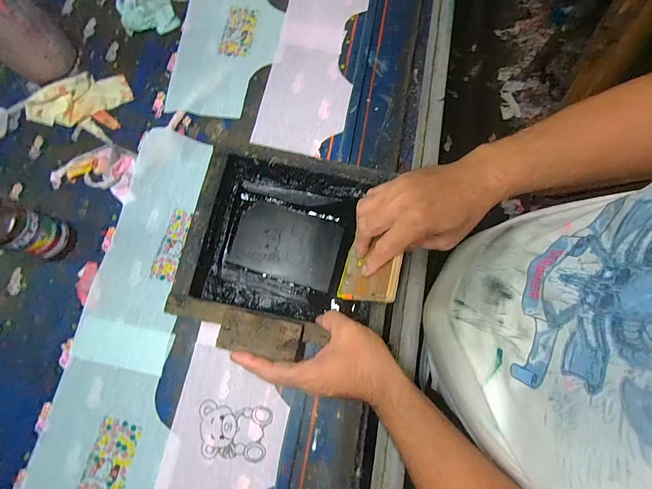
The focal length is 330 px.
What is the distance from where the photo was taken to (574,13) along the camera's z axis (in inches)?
55.28

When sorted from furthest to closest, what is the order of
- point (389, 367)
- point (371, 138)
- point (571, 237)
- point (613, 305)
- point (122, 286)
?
point (371, 138) → point (122, 286) → point (389, 367) → point (571, 237) → point (613, 305)

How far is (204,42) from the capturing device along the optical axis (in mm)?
550

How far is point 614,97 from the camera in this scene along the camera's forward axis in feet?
1.062

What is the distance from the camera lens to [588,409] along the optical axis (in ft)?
0.712

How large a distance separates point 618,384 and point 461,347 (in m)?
0.141

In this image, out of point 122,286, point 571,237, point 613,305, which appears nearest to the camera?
point 613,305

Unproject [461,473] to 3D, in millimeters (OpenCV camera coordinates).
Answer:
(129, 217, 313)

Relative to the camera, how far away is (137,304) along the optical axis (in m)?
0.442

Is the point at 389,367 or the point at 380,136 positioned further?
the point at 380,136

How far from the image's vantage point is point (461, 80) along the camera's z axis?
177.6 cm

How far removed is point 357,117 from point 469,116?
58.14 inches

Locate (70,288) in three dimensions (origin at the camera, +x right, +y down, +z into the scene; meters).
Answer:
(-0.349, 0.061, 0.452)

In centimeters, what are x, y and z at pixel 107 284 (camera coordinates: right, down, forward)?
(-29.5, 5.4, 44.6)

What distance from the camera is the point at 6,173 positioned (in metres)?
0.486

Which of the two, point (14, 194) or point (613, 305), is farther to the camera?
point (14, 194)

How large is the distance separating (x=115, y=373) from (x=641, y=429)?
504mm

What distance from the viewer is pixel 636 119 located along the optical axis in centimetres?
30.2

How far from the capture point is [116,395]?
414 millimetres

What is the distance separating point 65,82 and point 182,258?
0.351m

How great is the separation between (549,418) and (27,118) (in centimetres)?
74.2

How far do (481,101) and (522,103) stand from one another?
203 millimetres
